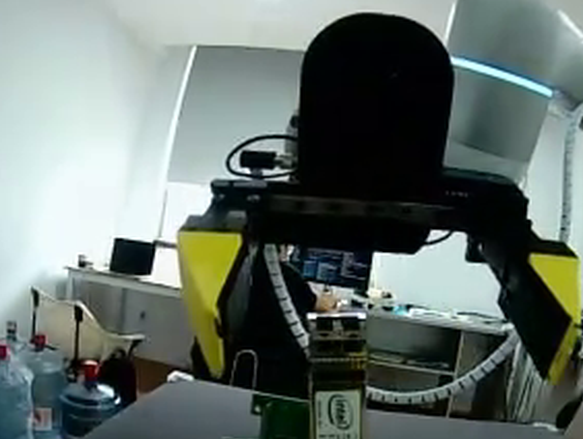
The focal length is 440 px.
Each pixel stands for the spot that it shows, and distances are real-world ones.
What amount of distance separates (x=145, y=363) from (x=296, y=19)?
2.716m

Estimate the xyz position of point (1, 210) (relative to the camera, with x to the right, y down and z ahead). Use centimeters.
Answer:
(-152.9, -11.8, 192.7)

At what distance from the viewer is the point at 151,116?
3.364m

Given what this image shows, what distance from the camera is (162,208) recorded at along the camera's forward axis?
3263 millimetres

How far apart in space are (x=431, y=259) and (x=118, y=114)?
8.195 ft

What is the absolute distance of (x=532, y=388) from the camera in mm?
2141

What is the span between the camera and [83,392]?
142.3 cm

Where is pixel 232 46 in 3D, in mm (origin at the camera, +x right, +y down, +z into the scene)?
(-489, -1397, 3294)

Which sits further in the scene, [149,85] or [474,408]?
[149,85]

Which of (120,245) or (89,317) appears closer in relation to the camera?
(89,317)

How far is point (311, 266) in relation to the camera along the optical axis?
2.925 m

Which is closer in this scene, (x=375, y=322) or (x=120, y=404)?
(x=120, y=404)

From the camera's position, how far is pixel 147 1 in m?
2.593

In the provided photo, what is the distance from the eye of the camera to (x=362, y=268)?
2863 millimetres

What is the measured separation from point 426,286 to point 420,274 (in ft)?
0.324

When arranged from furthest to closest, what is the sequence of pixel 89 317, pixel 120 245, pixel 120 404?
pixel 120 245 > pixel 89 317 > pixel 120 404

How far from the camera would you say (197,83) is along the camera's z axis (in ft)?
10.963

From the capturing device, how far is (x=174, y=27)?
2998mm

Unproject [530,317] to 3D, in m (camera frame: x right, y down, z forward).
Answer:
(0.079, 0.031, 0.126)

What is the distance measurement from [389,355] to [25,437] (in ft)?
7.249

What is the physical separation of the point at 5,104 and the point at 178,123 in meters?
1.591

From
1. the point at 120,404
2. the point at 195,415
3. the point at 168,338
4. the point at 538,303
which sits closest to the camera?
the point at 538,303

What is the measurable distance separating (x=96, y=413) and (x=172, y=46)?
2932 mm
